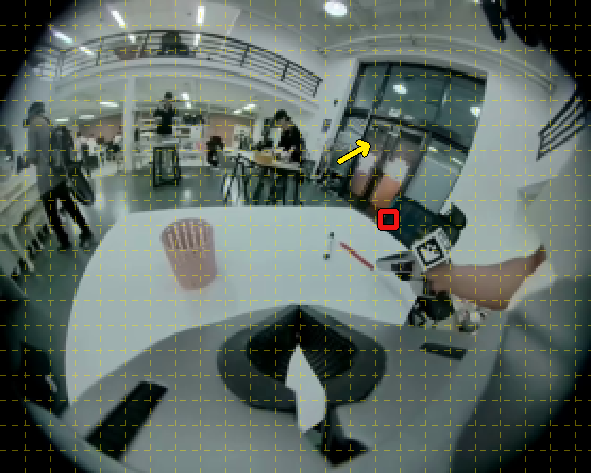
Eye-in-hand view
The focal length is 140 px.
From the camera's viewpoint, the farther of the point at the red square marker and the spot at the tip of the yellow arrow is the spot at the tip of the yellow arrow.
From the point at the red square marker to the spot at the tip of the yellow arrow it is three hundred thirty-eight centimetres.
